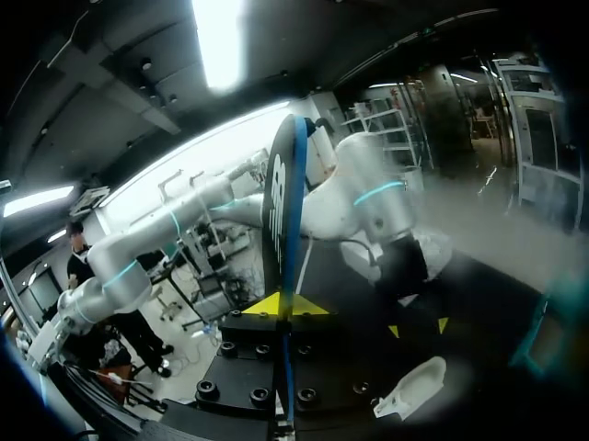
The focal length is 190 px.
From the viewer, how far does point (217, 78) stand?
1566 mm

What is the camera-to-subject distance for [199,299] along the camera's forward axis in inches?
72.77

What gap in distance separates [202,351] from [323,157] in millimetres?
4915

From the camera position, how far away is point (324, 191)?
356 millimetres

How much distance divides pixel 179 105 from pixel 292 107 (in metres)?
2.80

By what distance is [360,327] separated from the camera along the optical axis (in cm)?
50.4

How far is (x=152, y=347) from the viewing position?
1.42m

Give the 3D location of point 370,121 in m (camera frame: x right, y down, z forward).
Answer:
(1.842, -2.262, 3.663)

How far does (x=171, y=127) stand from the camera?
3333 millimetres

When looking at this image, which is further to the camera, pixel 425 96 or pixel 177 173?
pixel 425 96

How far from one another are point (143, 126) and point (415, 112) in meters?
5.44

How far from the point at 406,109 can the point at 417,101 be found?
1.196 ft

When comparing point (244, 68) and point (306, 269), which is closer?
point (306, 269)

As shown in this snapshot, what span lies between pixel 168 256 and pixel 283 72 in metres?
4.65

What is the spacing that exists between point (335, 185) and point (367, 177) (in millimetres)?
70

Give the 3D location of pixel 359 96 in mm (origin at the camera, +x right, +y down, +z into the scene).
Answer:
(1883, -3330, 4120)

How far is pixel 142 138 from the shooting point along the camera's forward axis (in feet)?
11.49

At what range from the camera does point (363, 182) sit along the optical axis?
11.38 inches

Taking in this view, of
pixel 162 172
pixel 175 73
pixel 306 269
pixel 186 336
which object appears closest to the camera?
pixel 306 269

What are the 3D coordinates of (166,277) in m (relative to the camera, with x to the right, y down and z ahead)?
(-1.261, 0.564, 1.669)

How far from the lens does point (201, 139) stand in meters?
4.05

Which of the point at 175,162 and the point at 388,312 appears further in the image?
the point at 175,162

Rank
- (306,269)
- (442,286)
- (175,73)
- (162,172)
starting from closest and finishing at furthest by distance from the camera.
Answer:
1. (442,286)
2. (306,269)
3. (175,73)
4. (162,172)
